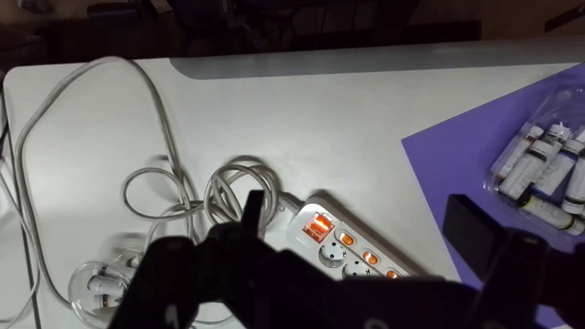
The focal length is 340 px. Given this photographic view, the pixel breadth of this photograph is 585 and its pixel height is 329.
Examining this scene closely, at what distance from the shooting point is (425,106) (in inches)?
18.11

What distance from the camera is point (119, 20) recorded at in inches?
19.91

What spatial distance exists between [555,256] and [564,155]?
0.38m

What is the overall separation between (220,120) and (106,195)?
0.805ft

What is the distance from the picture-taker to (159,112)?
523 mm

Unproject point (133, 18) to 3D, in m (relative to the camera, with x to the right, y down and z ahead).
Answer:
(-0.237, -0.220, 0.497)

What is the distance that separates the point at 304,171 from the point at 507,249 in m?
0.40

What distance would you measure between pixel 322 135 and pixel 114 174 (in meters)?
0.36

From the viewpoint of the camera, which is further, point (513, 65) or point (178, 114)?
point (178, 114)

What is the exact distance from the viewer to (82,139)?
562 millimetres

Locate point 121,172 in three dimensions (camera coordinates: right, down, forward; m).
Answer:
(-0.288, 0.011, 0.560)

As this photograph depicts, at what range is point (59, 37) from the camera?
4.636 feet

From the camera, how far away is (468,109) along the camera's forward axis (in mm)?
451

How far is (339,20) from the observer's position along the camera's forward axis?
1.13 meters

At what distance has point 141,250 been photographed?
574 mm

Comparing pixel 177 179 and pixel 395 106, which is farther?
pixel 177 179

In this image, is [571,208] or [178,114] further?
[178,114]

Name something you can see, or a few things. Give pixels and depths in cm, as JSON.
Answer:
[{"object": "strip", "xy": [304, 214], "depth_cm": 47.1}]
